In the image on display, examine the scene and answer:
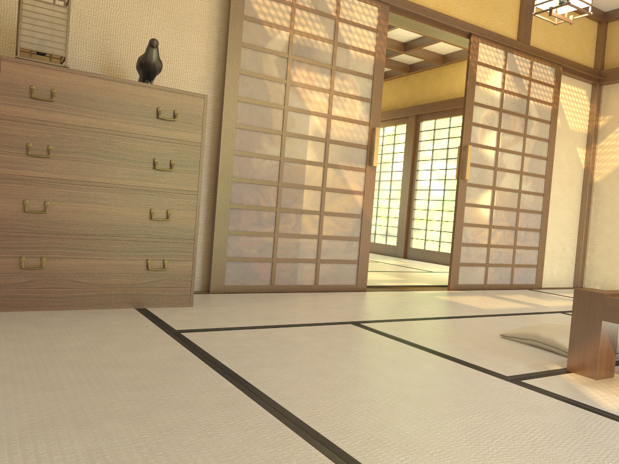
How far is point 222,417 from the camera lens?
1465 millimetres

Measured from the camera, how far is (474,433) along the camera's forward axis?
58.8 inches

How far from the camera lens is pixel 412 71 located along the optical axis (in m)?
8.33

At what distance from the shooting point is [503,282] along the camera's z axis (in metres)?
5.16

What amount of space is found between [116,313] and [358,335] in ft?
3.97

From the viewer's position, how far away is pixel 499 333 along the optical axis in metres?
2.95

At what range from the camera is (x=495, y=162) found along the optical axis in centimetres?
498

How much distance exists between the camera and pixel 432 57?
7680mm

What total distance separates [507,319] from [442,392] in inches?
69.5

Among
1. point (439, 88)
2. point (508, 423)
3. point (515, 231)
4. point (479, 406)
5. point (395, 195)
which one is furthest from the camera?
point (395, 195)

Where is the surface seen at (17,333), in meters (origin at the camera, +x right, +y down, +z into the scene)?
(-1.18, 0.41, 2.16)

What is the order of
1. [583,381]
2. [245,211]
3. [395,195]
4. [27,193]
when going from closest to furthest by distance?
[583,381]
[27,193]
[245,211]
[395,195]

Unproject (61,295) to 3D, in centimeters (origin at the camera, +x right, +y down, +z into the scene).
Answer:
(-123, 32, 266)

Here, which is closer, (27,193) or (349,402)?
(349,402)

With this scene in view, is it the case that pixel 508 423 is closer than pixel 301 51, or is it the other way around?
pixel 508 423

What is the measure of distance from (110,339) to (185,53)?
2.07 meters

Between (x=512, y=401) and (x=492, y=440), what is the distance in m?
0.39

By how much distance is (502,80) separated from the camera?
495 cm

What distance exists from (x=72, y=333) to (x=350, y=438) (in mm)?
1385

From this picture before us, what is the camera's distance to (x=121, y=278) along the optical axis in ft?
9.20

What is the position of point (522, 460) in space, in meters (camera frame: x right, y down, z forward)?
(0.53, 0.57, 1.34)

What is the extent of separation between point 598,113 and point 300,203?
12.8 ft

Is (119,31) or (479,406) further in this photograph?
(119,31)
